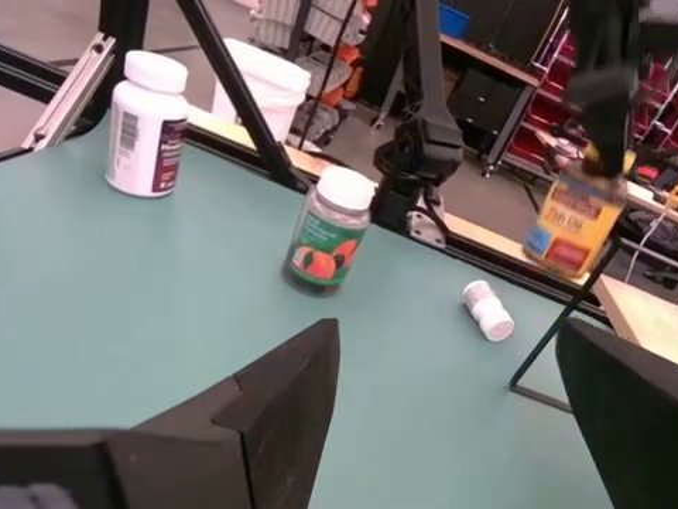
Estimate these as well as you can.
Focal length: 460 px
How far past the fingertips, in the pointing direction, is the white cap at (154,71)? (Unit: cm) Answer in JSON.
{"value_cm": 34.8}
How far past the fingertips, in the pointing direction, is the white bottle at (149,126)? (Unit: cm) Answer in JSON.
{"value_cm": 34.2}
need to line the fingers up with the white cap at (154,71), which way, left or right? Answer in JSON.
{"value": "left"}
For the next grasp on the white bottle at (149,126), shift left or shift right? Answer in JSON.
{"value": "left"}
